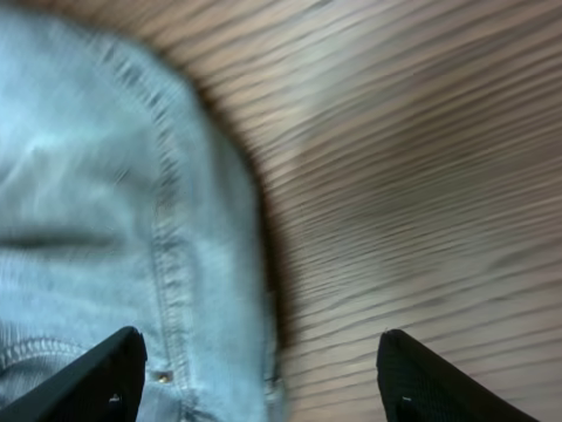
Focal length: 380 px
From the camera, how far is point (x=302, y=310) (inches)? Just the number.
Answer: 9
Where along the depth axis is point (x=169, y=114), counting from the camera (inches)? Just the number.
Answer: 7
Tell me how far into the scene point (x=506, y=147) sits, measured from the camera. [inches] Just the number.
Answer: 6
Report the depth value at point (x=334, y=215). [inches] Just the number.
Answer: 8
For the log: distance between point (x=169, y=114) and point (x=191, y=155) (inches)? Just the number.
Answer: 1
